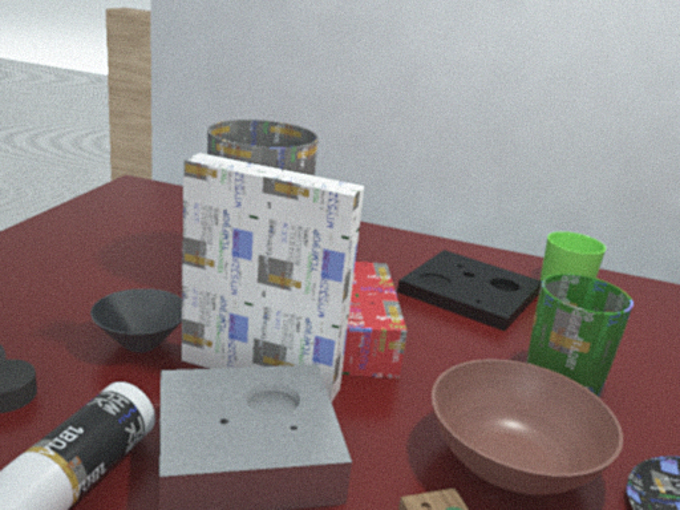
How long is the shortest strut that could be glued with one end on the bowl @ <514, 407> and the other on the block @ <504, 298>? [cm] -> 18 centimeters
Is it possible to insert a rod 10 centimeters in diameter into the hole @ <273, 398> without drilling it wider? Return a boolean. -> false
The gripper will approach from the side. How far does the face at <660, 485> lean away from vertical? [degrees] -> 89 deg
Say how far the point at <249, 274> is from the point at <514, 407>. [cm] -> 30 centimeters
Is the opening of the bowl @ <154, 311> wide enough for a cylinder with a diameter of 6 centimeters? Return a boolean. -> true
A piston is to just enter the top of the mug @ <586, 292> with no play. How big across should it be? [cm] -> 9 centimeters
